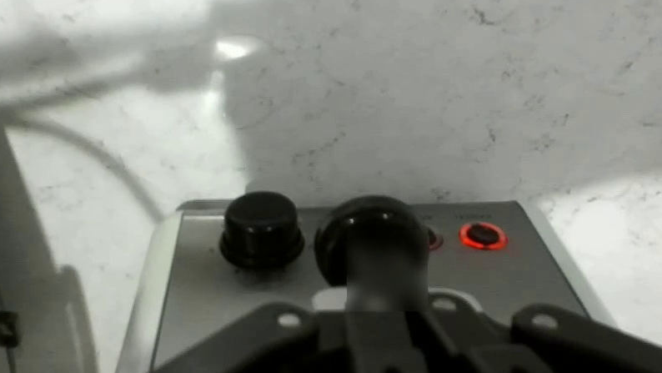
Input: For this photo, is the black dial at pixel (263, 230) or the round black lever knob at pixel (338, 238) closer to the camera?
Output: Pretty sure it's the round black lever knob.
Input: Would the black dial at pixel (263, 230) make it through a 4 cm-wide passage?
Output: yes
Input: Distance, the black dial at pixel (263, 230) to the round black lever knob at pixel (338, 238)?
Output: That's roughly 3.5 cm.
